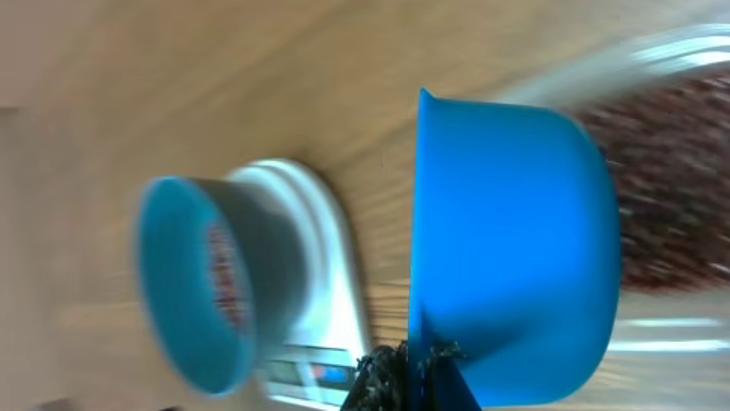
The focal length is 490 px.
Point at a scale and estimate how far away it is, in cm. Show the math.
Pixel: (304, 372)
Endpoints: (285, 160), (320, 409)
Size in the image = sqrt((320 - 285)**2 + (409 - 160)**2) = 251 px
Real size ~ 21.9 cm
Distance from the camera = focal length * real size / size in the image = 490 * 21.9 / 251 = 42.8 cm
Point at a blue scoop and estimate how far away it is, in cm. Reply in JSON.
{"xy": [515, 271], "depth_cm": 9.9}
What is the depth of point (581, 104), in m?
0.226
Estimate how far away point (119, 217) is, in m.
0.675
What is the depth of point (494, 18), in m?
0.294
